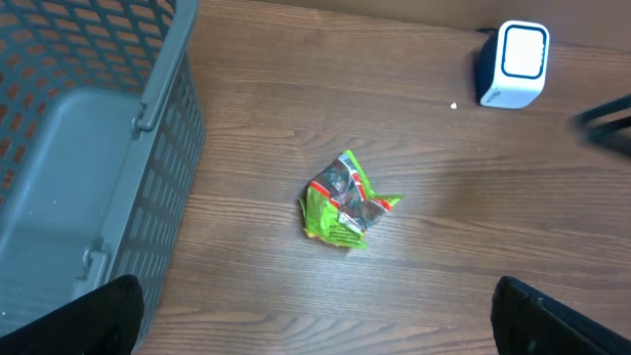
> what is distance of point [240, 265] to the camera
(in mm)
Around 487 millimeters.
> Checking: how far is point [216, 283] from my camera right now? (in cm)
The depth is 47.8 centimeters.
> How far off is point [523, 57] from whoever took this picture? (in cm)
I'd estimate 54.7 centimeters.
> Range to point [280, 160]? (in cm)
About 53.8 centimeters.
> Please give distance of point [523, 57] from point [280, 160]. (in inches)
Roughly 17.2 inches.
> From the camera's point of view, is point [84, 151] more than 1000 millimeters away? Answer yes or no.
no
